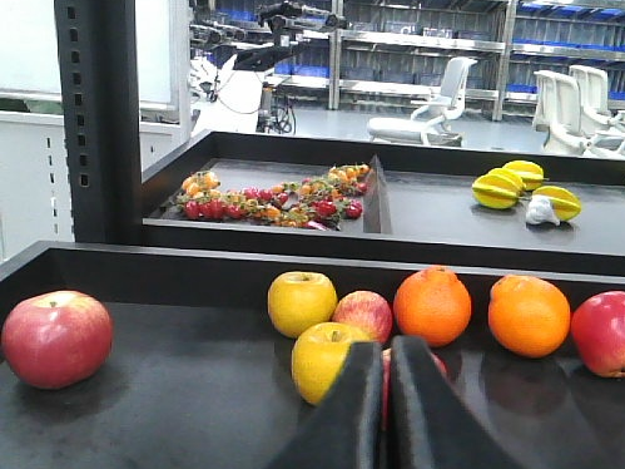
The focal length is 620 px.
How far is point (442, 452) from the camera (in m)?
0.079
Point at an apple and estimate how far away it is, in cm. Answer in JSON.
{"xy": [56, 332], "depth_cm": 56.3}
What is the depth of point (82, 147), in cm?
75.5
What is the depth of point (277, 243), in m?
0.866
